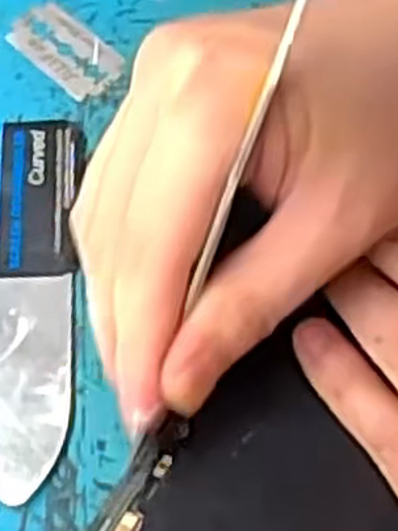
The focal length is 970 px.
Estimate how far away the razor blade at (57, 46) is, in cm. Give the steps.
Edges: (21, 15), (108, 91)
Actual size ≈ 3.9 cm
Size in the image = √((108 - 21)² + (91 - 15)²) = 116 px
Distance = focal length × actual size / size in the image = 970 × 3.9 / 116 = 32.6 cm
